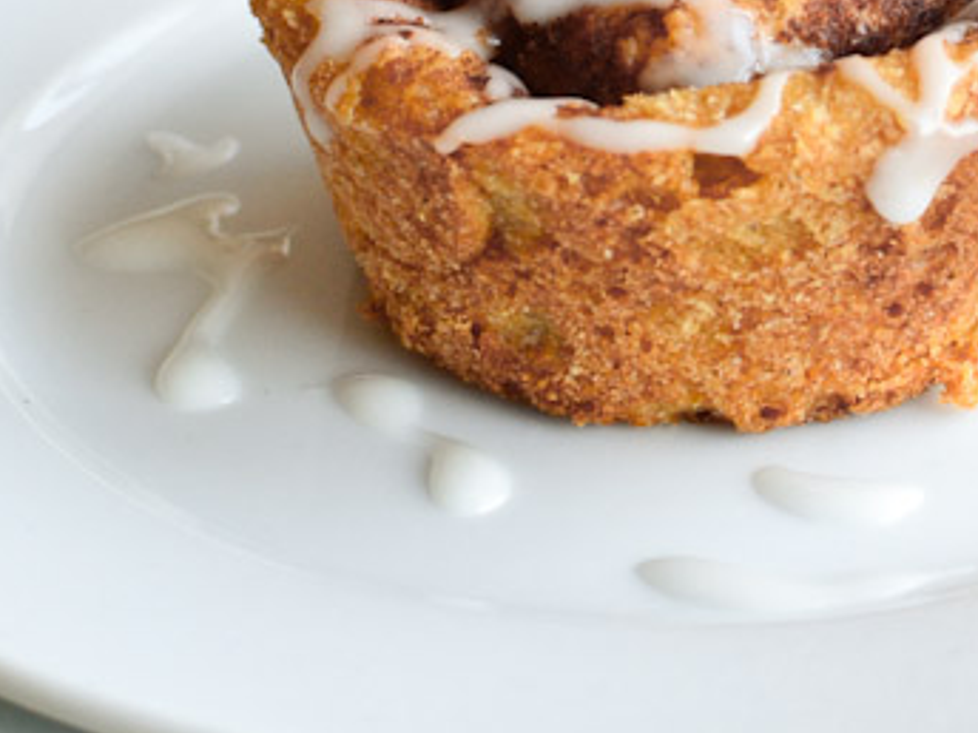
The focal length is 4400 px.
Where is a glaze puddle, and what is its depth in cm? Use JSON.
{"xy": [200, 259], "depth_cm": 34.9}
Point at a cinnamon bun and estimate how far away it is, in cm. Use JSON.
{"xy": [723, 44], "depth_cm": 32.9}
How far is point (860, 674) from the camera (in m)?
0.298
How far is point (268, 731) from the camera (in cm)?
28.9
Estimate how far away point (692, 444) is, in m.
0.331
